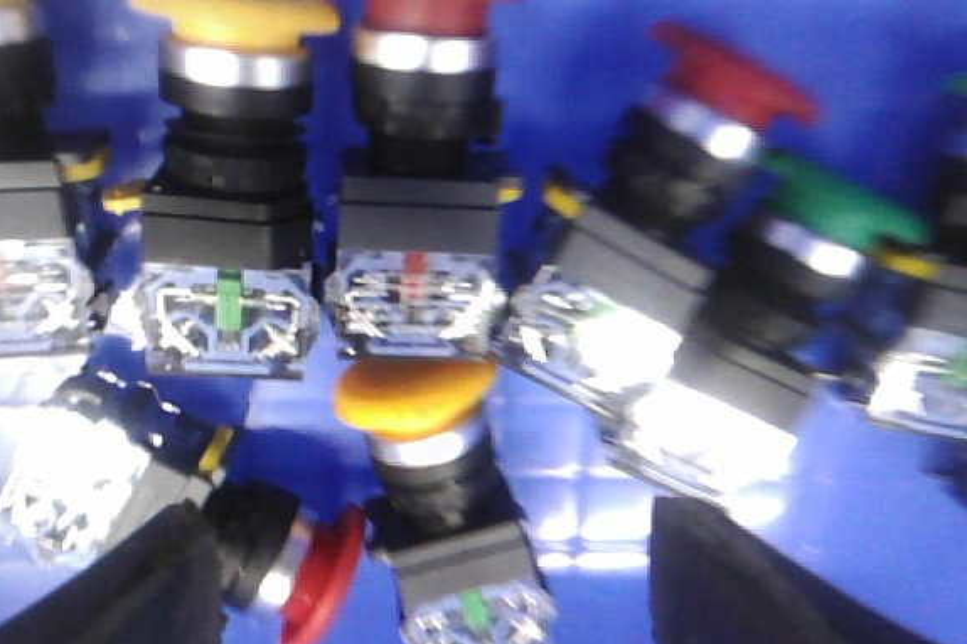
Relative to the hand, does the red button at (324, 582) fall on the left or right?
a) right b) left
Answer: b)
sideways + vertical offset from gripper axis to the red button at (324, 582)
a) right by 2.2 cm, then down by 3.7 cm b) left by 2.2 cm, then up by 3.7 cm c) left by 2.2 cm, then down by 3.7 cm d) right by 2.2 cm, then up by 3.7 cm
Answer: c)
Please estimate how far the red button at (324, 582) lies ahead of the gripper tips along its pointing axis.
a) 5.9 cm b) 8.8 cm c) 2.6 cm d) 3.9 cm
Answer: a)
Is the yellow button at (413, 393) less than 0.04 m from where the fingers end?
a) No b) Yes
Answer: a)
